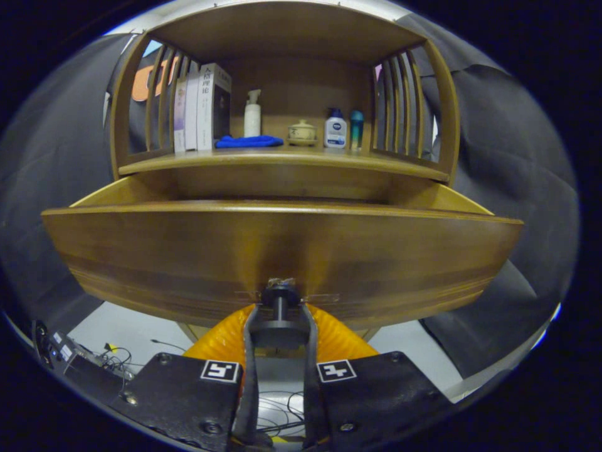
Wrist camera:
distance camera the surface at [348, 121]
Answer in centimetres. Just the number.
50.2

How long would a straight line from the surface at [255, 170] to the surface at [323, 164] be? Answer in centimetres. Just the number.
19.9

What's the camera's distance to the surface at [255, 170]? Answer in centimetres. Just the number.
38.5

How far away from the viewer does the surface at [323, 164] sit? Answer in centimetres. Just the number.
23.1

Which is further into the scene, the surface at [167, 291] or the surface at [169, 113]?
surface at [169, 113]

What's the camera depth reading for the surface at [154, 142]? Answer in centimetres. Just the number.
29.4

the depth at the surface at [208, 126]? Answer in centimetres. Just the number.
35.4

